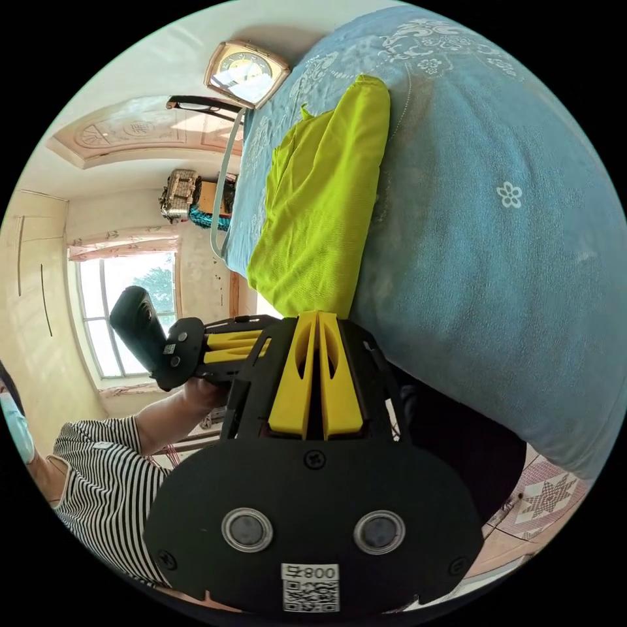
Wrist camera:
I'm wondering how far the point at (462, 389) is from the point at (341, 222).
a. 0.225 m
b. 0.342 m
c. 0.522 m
a
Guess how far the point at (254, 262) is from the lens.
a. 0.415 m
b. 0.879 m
a
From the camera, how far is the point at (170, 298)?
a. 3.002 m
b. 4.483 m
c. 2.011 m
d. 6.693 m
a
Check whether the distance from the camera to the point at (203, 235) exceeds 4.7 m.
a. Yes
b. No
b
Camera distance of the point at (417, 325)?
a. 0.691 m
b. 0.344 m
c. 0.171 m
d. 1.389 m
c
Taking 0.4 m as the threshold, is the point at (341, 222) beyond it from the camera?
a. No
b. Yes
a
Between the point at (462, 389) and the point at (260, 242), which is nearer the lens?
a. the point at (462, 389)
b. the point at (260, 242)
a
